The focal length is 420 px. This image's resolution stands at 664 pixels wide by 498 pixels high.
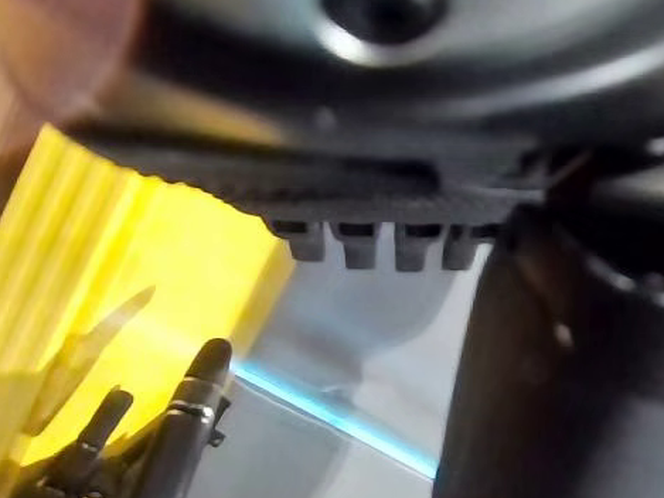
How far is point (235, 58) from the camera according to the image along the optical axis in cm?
4.7

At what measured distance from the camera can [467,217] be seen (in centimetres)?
6.8

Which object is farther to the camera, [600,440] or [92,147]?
[92,147]

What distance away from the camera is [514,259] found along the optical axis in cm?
5.4

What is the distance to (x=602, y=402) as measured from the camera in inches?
1.62

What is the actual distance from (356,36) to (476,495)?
0.060m

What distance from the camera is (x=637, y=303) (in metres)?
0.040

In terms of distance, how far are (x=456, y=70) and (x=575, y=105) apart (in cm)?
1.3

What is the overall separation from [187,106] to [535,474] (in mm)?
59

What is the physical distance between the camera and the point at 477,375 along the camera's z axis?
57 mm

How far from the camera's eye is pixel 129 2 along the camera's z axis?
0.046 m

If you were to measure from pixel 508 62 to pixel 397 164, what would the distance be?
17 mm

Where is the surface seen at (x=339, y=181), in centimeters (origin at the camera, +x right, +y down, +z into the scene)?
(0.1, -0.9, 5.9)

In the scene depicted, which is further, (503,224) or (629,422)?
(503,224)

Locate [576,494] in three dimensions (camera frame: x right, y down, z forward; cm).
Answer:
(2.8, 2.8, 4.3)

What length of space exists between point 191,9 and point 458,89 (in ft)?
0.087

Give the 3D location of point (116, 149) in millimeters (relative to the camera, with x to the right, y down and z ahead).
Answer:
(-27, -12, 60)

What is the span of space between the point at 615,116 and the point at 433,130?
2.0cm

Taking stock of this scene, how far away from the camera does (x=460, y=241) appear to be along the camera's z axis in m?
0.107

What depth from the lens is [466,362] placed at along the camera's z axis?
6.0 centimetres
